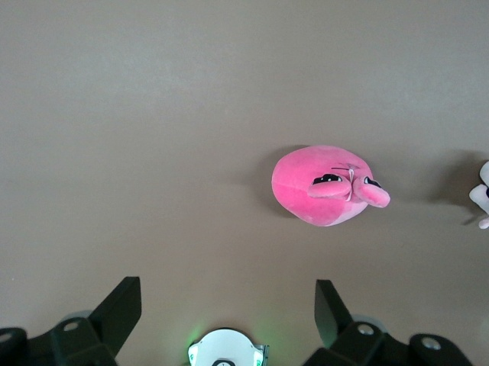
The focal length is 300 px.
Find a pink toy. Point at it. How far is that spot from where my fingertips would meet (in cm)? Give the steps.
Where the fingertips would meet: at (228, 297), depth ≈ 16.4 cm
Pink toy: at (325, 184), depth ≈ 43.8 cm
Ahead = object depth - fingertip depth = 43.8 - 16.4 = 27.4 cm
Right of the fingertips ≈ 12.6 cm
Down from the fingertips ≈ -6.4 cm
Straight-line distance = √(ahead² + right² + down²) = √(27.4² + 12.6² + (-6.4)²) = 30.8 cm
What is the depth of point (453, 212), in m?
0.622
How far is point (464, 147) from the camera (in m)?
0.589
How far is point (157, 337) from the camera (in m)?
0.719
